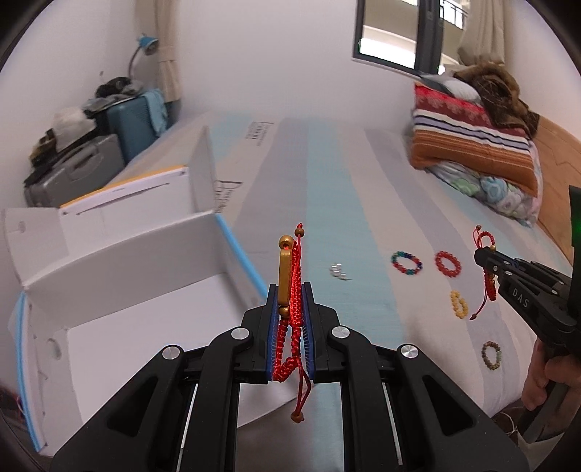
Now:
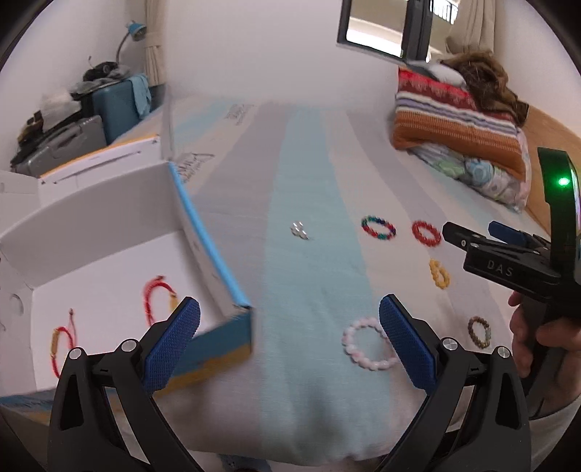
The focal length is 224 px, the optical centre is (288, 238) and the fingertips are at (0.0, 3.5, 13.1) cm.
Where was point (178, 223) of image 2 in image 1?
[223, 267]
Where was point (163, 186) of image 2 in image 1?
[208, 235]
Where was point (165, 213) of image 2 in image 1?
[209, 259]
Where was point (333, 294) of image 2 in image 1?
[371, 331]
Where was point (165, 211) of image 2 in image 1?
[210, 257]
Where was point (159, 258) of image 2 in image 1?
[205, 302]
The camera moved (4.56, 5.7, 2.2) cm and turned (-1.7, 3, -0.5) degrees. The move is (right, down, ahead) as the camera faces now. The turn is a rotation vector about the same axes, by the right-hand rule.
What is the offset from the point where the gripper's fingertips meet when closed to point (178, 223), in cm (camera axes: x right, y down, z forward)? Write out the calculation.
In image 1: (223, 267)
Lens distortion: too large to triangulate
Depth by eye: about 31.4 cm
Right of the camera: about -16.9 cm
Down from the camera: about -2.4 cm
Offset = (right, down, depth) - fingertips = (-16.9, -2.4, 31.4) - (0.0, 3.5, 13.1) = (-16.9, -5.9, 18.3) cm
If I closed now, would that point be between the fingertips? no
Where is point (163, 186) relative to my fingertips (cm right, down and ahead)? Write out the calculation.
In image 1: (208, 235)
Lens distortion: too large to triangulate
Depth by eye: about 26.2 cm
Right of the camera: about -16.8 cm
Down from the camera: about -7.1 cm
Offset = (right, down, depth) - fingertips = (-16.8, -7.1, 26.2) - (0.0, 3.5, 13.1) = (-16.8, -10.6, 13.1) cm
If I closed now, would that point be between the fingertips? no
